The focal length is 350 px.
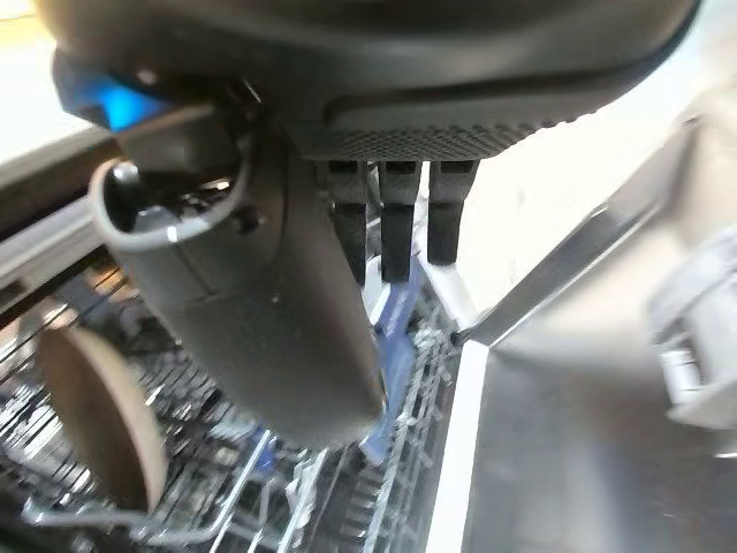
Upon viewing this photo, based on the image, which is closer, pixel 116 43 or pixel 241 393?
pixel 116 43

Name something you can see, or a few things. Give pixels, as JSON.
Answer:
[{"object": "brown plate", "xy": [98, 421]}]

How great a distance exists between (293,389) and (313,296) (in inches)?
1.06

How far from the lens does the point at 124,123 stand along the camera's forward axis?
47mm

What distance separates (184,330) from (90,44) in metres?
0.045

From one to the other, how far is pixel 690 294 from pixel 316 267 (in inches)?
10.27

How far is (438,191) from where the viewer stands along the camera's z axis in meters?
0.138

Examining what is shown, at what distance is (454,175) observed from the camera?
0.128 m

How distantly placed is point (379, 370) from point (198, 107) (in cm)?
8.0

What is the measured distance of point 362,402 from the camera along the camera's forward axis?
0.308 feet

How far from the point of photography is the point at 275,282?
0.187 ft

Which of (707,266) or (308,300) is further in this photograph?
(707,266)

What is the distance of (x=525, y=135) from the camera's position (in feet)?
0.197

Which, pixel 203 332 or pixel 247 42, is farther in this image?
pixel 203 332

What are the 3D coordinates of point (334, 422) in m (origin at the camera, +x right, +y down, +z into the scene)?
(-0.009, 0.035, 0.093)

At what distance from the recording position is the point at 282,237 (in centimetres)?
5.4

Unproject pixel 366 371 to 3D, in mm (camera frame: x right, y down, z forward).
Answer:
(0, 22, 91)

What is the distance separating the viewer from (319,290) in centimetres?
6.5
